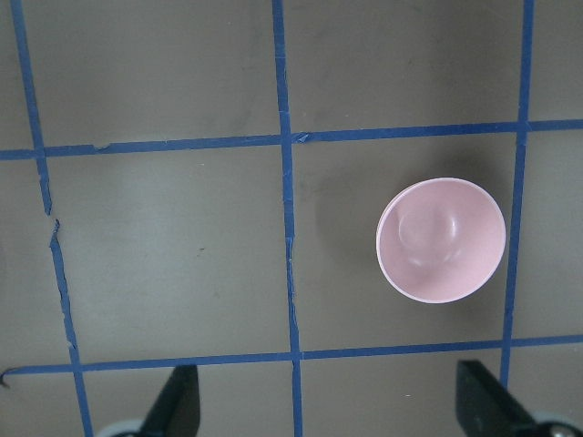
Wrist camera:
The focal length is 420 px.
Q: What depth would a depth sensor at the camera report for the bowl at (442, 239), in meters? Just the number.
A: 0.437
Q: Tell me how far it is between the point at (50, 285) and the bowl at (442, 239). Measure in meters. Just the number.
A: 0.413
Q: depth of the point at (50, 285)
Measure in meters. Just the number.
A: 0.445
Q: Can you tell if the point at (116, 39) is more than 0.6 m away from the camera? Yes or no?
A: no
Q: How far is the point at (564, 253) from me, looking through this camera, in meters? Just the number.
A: 0.450
